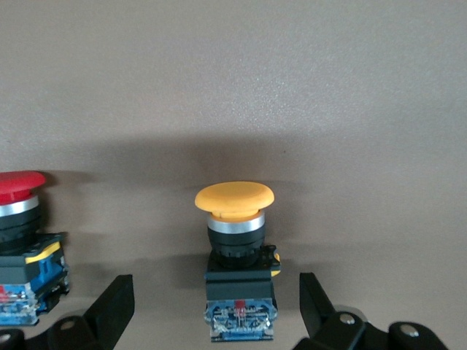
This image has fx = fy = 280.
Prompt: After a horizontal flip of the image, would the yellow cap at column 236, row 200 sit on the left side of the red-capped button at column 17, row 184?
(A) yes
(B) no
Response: (A)

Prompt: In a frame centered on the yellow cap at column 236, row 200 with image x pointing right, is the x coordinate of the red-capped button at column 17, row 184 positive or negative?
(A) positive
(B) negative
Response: (B)

